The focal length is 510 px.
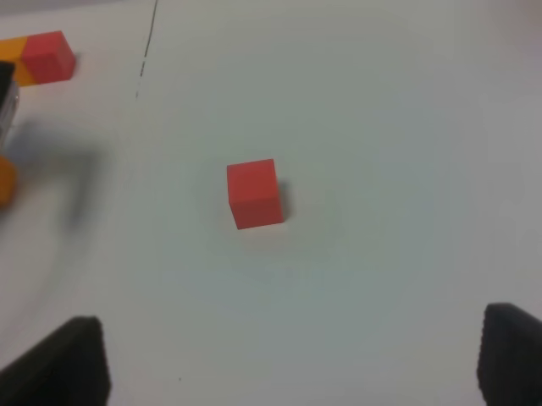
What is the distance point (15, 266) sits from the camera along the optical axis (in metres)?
0.427

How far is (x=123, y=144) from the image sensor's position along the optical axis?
0.502 m

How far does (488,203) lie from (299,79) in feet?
0.745

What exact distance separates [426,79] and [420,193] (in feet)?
0.473

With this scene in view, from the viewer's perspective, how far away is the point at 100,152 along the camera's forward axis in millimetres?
499

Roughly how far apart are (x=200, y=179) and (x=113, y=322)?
145mm

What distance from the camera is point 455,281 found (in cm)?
36.9

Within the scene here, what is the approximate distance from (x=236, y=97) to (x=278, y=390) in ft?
0.981

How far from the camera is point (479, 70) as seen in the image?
502mm

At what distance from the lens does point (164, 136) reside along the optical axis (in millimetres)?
501

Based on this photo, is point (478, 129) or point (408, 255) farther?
point (478, 129)

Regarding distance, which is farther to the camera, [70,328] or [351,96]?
[351,96]

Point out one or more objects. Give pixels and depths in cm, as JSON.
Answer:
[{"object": "white counter", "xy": [406, 127], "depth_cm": 46.8}, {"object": "matte red cube", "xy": [255, 193], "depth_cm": 39.1}]

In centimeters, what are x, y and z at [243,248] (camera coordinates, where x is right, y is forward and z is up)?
(-2.1, 41.0, -3.4)

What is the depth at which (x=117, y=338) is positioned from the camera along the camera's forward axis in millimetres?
375

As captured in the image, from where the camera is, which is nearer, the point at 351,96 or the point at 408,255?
the point at 408,255

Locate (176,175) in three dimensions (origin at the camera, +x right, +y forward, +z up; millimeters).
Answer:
(-85, 468, 28)

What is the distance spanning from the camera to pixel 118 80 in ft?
1.850
